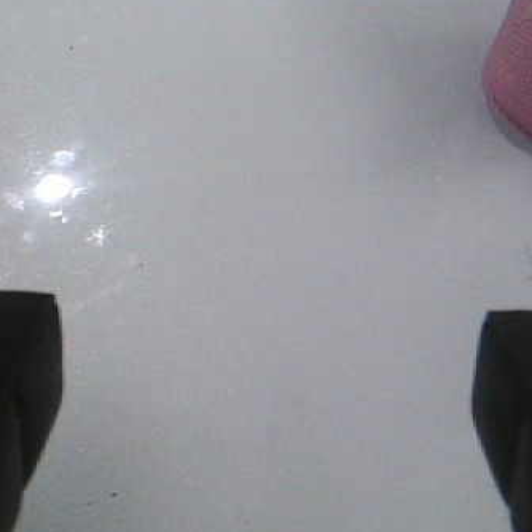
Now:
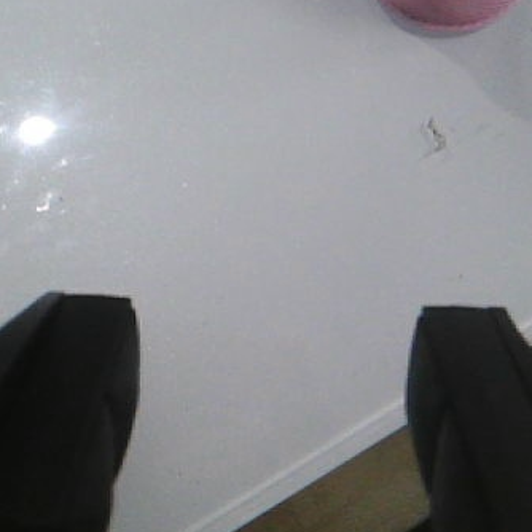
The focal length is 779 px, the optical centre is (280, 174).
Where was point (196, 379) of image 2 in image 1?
[256, 483]
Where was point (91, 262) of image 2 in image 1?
[160, 332]
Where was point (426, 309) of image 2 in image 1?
on the gripper
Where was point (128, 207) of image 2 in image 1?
[206, 281]
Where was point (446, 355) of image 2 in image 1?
on the gripper
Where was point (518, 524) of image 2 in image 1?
on the gripper
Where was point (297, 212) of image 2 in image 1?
[384, 316]
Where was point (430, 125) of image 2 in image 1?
out of view
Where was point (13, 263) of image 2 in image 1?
[77, 321]
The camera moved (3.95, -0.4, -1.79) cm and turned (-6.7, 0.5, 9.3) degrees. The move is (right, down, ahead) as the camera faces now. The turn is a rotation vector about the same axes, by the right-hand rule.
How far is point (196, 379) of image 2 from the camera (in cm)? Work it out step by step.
Match in image 1: (256, 483)
Lens distortion: small
With the camera's turn undone = (256, 483) rotated by (6.7, -0.5, -9.3) degrees = (291, 383)
Shift in x = 291 - 196 = 95 px
Pixels from centre = 291 - 280 = 11 px
Depth = (focal length * move right - pixels from centre * move ahead) / shift = (779 * 3.95 - 11 * (-1.79)) / 95 = (3077.05 - (-19.69)) / 95 = 3096.74 / 95 = 32.6 cm
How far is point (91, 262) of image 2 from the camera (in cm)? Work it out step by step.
Match in image 1: (160, 332)
Lens distortion: small
With the camera's turn undone = (160, 332) rotated by (6.7, -0.5, -9.3) degrees = (175, 257)
Shift in x = 175 - 91 = 84 px
Pixels from centre = 175 - 280 = -105 px
Depth = (focal length * move right - pixels from centre * move ahead) / shift = (779 * 3.95 - (-105) * (-1.79)) / 84 = (3077.05 - 187.95) / 84 = 2889.1 / 84 = 34.4 cm
